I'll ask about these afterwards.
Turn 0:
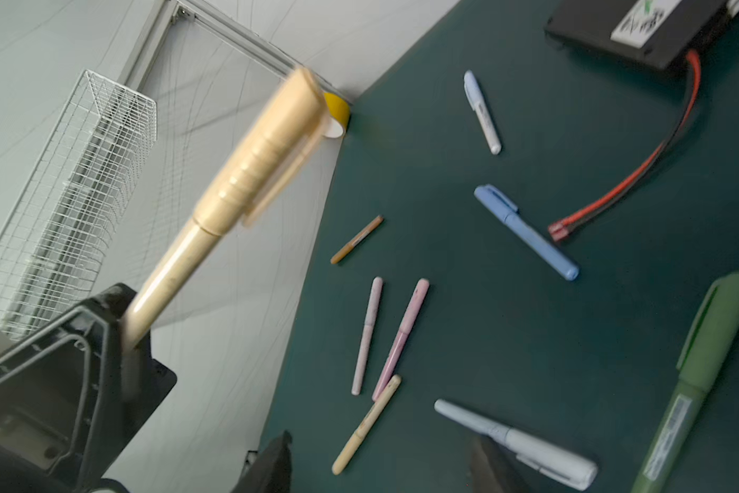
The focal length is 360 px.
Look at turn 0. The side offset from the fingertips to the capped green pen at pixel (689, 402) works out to 15.7 cm right.
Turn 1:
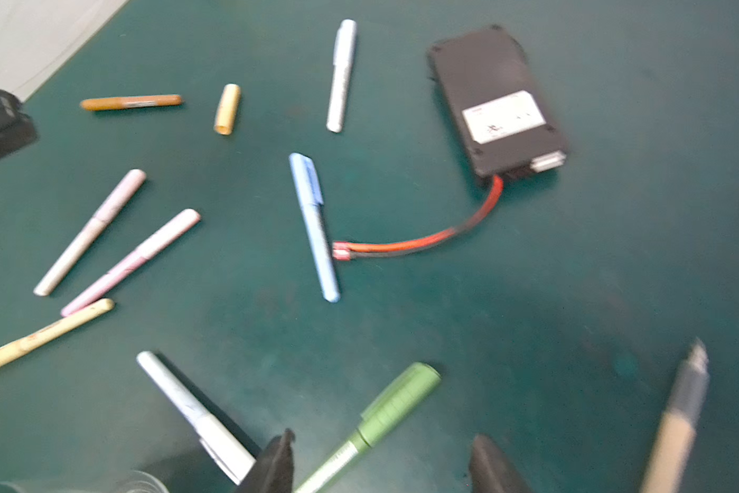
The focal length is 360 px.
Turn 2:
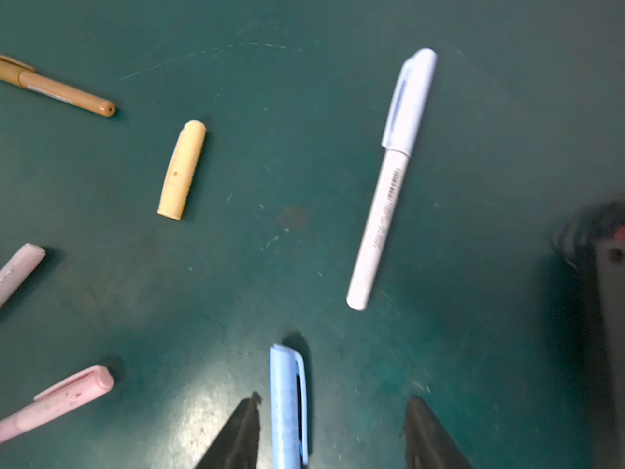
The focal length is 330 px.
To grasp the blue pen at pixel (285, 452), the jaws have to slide left.
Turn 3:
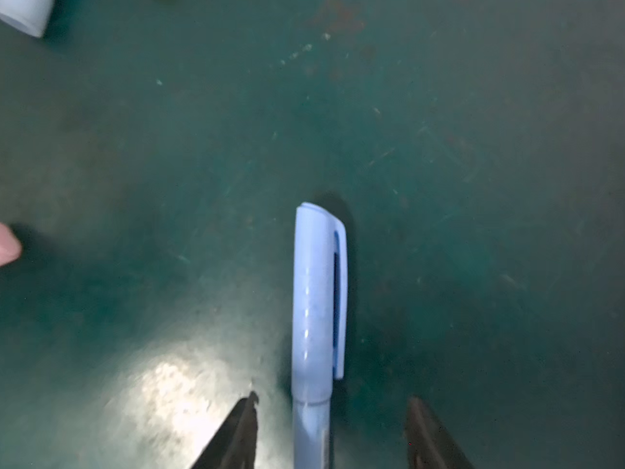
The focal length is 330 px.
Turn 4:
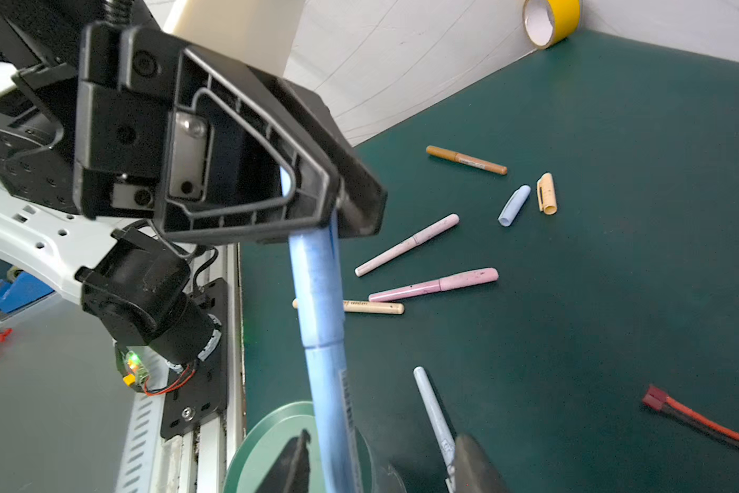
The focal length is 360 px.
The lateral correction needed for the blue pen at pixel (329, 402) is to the left.
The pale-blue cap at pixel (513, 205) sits 36.8 cm from the gripper's fingertips.
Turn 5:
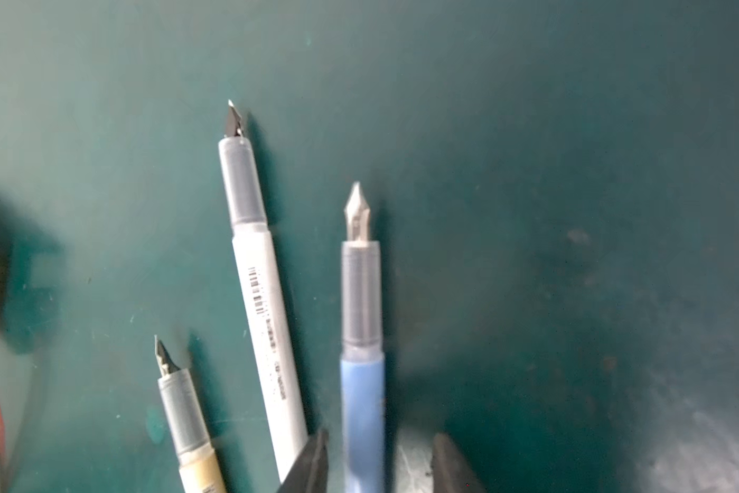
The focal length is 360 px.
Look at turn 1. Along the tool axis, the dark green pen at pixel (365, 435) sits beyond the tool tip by 8.5 cm.
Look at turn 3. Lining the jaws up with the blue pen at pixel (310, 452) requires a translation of 0.5 cm left and 1.8 cm down.
